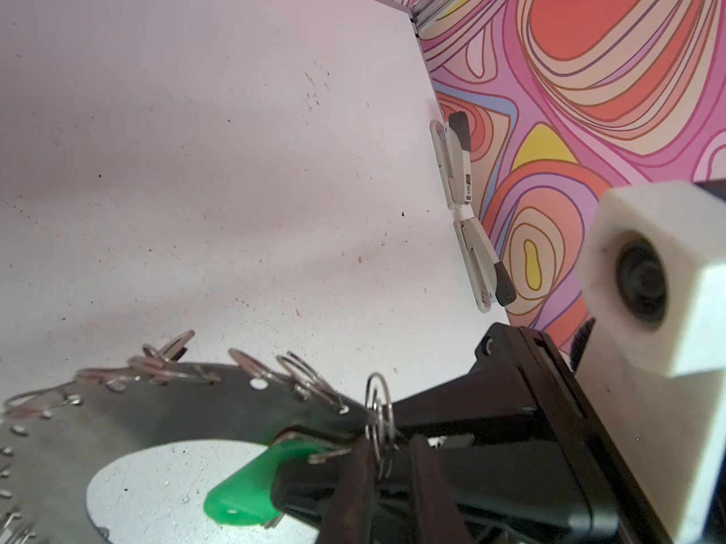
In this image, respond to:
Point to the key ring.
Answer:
(177, 422)

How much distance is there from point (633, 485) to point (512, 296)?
52.7 centimetres

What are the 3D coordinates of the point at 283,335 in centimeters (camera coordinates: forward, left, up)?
(38.4, 7.7, -5.8)

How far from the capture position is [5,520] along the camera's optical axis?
13.0 cm

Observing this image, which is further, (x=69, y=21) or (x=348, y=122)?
(x=348, y=122)

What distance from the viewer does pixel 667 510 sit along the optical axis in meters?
0.096

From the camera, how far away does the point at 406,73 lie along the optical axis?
63.5cm

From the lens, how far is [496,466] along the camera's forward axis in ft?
0.346

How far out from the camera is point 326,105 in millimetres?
490

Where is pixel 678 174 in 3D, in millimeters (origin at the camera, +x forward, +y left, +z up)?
(519, -471, 137)

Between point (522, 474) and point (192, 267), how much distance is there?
0.309 metres

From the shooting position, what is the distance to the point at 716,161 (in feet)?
1.596

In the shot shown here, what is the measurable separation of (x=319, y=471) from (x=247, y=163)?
0.345 metres

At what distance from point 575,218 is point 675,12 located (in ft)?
1.002

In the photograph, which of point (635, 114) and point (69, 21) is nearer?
point (69, 21)

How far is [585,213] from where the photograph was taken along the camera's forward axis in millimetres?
620

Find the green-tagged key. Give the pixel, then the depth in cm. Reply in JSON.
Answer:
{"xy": [251, 491], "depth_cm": 11.7}

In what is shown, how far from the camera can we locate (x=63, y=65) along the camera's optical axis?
1.003 ft

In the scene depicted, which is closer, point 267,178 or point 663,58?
point 267,178
